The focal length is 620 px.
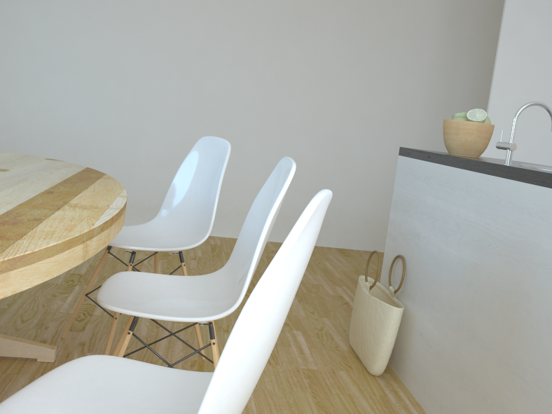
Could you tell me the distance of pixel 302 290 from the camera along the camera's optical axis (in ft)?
12.4

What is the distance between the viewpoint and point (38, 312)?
2855 millimetres

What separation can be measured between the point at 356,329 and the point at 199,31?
2.97 m

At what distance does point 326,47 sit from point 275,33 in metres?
0.42

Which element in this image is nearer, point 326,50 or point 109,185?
point 109,185

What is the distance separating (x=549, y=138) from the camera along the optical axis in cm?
392

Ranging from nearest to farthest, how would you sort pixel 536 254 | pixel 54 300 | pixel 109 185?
1. pixel 536 254
2. pixel 109 185
3. pixel 54 300

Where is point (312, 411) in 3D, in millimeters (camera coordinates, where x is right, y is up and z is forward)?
(130, -724, 2215)

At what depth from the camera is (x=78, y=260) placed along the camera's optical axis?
1262mm

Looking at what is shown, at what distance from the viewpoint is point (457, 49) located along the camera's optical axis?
202 inches

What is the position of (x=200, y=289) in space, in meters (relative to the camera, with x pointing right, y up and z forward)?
(-0.23, -0.25, 1.91)

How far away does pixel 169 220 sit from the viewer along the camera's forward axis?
2.71m

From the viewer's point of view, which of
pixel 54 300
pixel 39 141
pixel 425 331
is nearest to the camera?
pixel 425 331

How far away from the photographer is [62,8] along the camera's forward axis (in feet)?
15.3

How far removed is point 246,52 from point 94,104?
126cm

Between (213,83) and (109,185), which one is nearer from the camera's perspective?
(109,185)

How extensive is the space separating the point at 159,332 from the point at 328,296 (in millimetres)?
1250

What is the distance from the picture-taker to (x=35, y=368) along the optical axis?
2274 mm

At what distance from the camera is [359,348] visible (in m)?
2.74

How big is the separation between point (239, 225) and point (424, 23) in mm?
2248

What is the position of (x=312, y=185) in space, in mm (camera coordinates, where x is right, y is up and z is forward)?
(300, 175, 5148)

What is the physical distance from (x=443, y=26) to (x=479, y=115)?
289 centimetres

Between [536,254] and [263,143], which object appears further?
[263,143]
